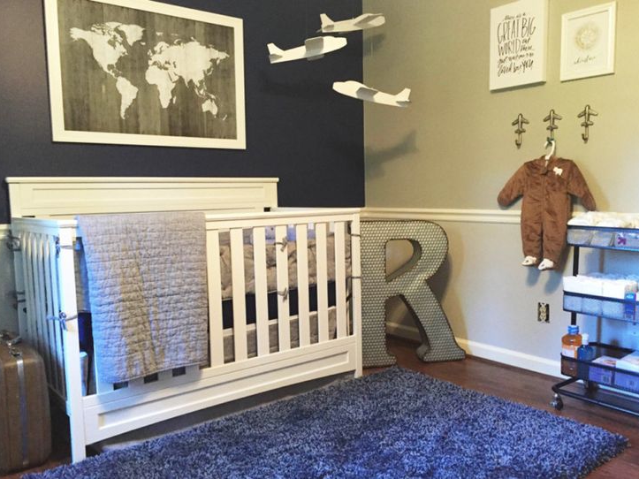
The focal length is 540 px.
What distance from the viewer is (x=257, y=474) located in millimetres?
1803

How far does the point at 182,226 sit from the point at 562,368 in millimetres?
1792

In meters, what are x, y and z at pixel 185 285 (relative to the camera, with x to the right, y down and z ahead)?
(-0.52, 0.18, 2.09)

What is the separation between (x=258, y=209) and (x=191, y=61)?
90cm

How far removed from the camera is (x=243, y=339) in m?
2.33

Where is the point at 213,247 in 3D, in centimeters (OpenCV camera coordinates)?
(-43, 3, 219)

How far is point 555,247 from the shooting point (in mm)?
2608

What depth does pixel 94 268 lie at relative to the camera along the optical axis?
6.16ft

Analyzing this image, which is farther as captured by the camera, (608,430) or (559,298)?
(559,298)

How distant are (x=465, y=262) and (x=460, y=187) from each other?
44 cm

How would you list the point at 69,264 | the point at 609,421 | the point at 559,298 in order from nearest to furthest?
the point at 69,264 < the point at 609,421 < the point at 559,298

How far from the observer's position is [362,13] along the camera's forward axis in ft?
12.3

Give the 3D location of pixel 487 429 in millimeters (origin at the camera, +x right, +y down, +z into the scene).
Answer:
(654, 738, 2113)

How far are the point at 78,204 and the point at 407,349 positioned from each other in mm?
2036

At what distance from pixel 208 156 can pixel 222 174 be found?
0.13 meters

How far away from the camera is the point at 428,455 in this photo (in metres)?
1.90

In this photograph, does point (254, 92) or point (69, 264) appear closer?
point (69, 264)

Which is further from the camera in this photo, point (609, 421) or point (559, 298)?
point (559, 298)

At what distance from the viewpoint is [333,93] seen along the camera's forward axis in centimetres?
362

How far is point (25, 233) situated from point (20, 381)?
25.7 inches

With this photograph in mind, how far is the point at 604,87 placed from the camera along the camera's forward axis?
2.51 meters

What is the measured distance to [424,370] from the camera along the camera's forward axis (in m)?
2.90

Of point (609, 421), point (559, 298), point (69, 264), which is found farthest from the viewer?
point (559, 298)
